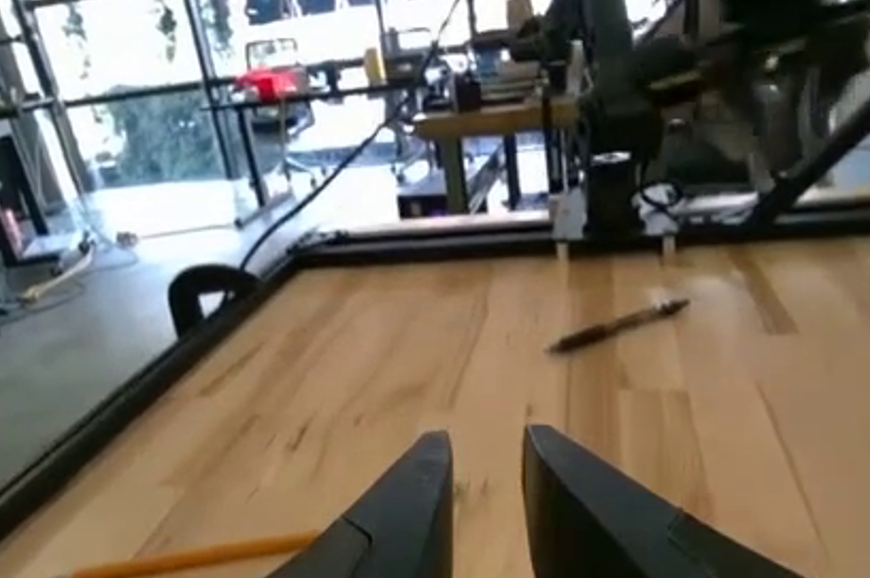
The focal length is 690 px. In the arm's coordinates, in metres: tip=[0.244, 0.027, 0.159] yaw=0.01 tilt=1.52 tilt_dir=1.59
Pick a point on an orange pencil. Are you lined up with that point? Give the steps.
Orange pencil: at (226, 553)
Going straight down, the gripper lands: below the picture
Gap right in the picture ≈ -0.134 m
Gap up in the picture ≈ 0.198 m
Picture right, in the arm's axes = (cos(yaw), sin(yaw)) = (cos(0.01), sin(0.01)) = (1.000, 0.010)
Picture up, in the arm's axes = (-sin(yaw), cos(yaw)) = (-0.010, 1.000)
Move = gap right × picture right + gap up × picture up = -0.134 × (1.000, 0.010) + 0.198 × (-0.010, 1.000) = (-0.136, 0.197) m
New position = tip + move = (0.244, 0.027) + (-0.136, 0.197) = (0.108, 0.224) m
Distance to move = √((-0.136)² + 0.197²) = 0.239 m
Lined up (within 0.02 m)? 0.239 ≥ 0.02, so no
